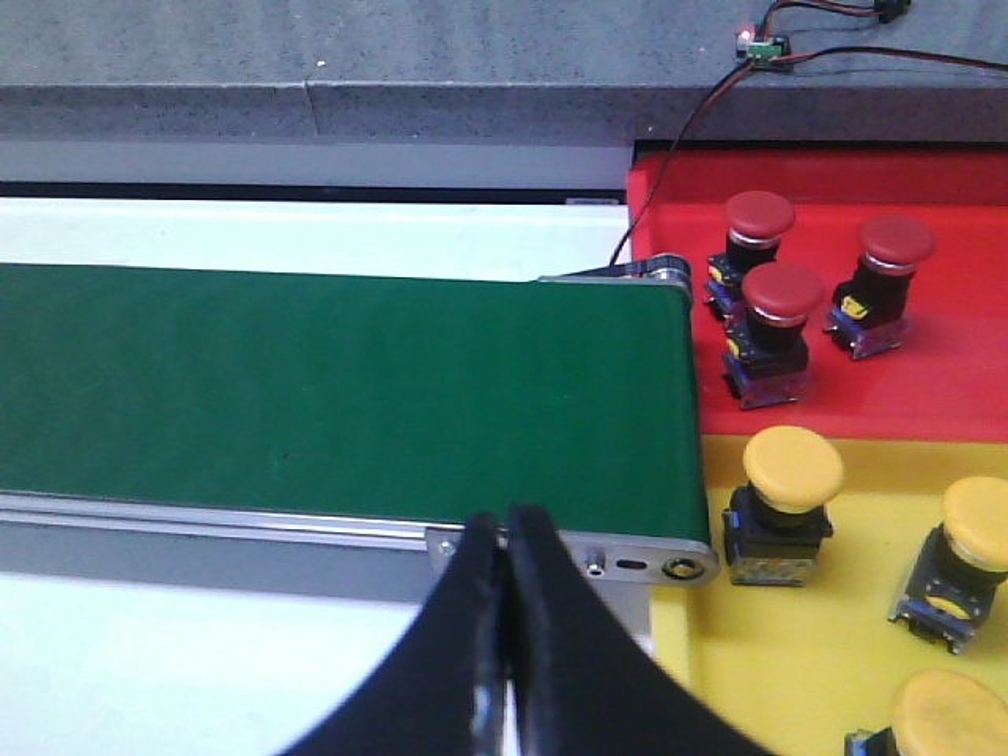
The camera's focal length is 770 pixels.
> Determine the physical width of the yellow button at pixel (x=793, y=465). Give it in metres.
About 0.036 metres, judging by the image.
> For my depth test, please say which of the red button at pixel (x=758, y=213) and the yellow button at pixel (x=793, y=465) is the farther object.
That would be the red button.
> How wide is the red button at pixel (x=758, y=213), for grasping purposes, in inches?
Around 1.4 inches, I'd say.
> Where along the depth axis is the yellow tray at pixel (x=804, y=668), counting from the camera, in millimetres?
Somewhere near 325 millimetres.
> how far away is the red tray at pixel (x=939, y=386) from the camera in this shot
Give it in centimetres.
Its depth is about 42.6 centimetres.
